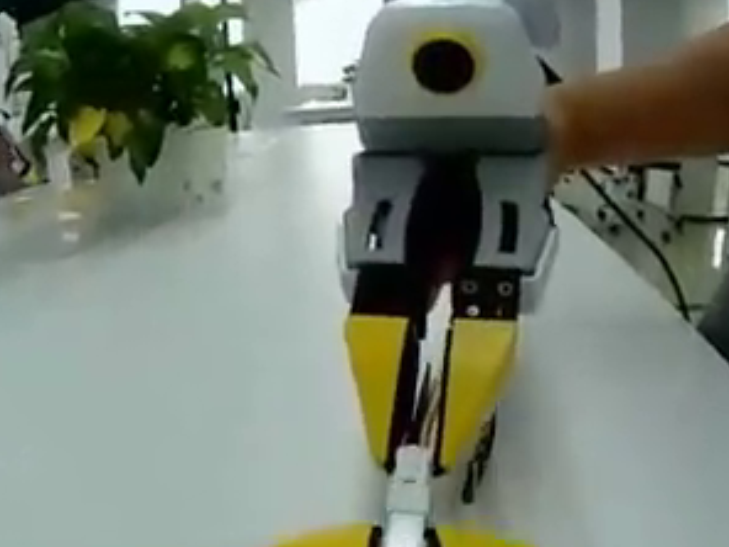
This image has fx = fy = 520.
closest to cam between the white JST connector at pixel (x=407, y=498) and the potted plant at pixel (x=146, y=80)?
The white JST connector.

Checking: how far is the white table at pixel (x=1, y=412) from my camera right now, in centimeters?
26.4 cm.

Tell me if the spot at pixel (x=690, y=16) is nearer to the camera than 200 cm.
No.

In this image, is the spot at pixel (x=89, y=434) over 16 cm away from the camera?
Yes.

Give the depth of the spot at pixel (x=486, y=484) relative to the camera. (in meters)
0.205 m.

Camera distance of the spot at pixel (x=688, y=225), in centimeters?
324.7 cm.

